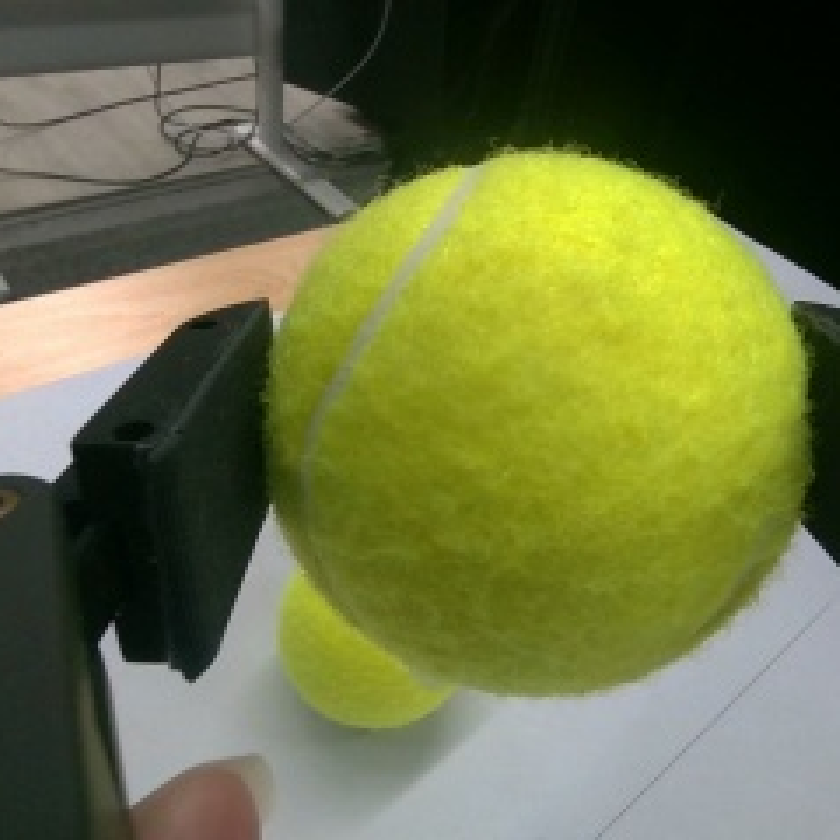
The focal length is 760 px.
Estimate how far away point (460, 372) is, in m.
0.080
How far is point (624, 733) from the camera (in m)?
0.280
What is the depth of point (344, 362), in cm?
8.5
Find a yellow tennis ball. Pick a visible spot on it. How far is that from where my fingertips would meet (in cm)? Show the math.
Where the fingertips would meet: at (512, 387), depth ≈ 10.8 cm
Yellow tennis ball: at (358, 687), depth ≈ 22.8 cm
Forward = object depth - fingertip depth = 22.8 - 10.8 = 12.0 cm
Right of the fingertips ≈ -4.1 cm
Down from the fingertips ≈ 8.5 cm
Total distance = sqrt(forward^2 + right^2 + down^2) = sqrt(12.0^2 + (-4.1)^2 + 8.5^2) = 15.3 cm
